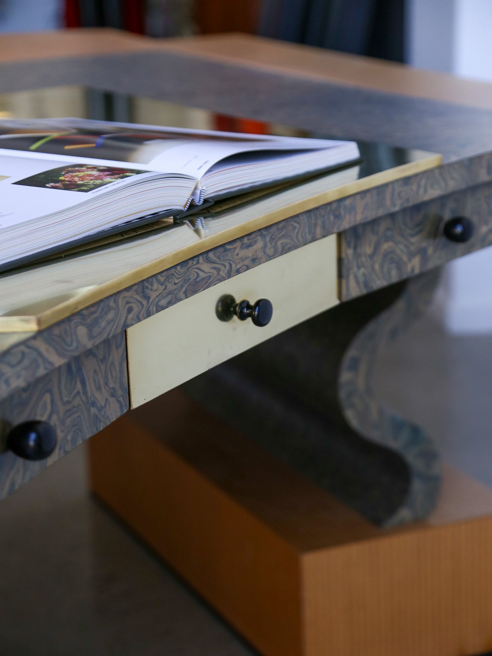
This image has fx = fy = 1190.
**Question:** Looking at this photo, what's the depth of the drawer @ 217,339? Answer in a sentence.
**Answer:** The camera's distance to the drawer @ 217,339 comes out to 121 centimeters.

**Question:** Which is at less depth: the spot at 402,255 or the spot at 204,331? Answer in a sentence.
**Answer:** The nearer to the camera, of the spot at 402,255 and the spot at 204,331, is the spot at 204,331.

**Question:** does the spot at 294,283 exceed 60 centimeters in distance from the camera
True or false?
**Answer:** True.

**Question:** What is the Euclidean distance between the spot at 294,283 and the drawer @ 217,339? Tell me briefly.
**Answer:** Straight-line distance, the spot at 294,283 to the drawer @ 217,339: 13 centimeters.

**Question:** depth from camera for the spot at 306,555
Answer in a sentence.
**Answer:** The z-distance from the camera to the spot at 306,555 is 178 centimeters.

